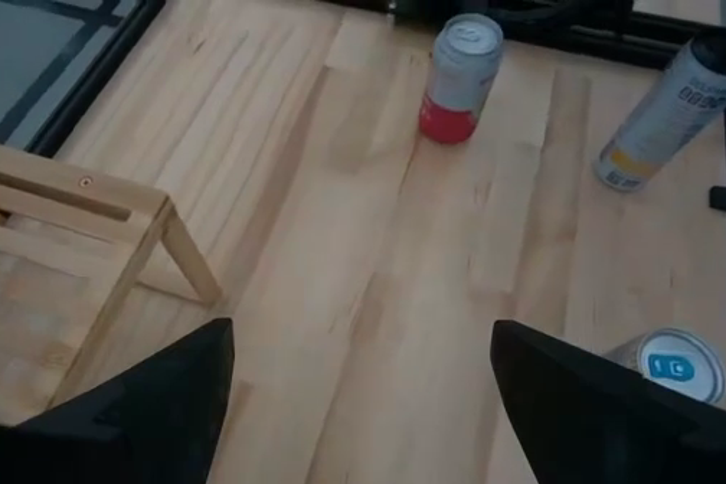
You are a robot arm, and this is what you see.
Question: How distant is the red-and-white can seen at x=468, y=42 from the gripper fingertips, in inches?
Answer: Approximately 16 inches.

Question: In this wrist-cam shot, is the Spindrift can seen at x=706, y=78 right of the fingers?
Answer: Yes.

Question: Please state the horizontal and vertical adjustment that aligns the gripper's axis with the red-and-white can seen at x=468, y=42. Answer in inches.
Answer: Right: 5 inches, up: 4 inches.

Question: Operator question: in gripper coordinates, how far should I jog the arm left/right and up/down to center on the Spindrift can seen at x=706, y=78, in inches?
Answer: Right: 11 inches, up: 3 inches.

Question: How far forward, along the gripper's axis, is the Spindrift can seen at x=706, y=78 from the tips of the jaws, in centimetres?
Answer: About 30 centimetres.

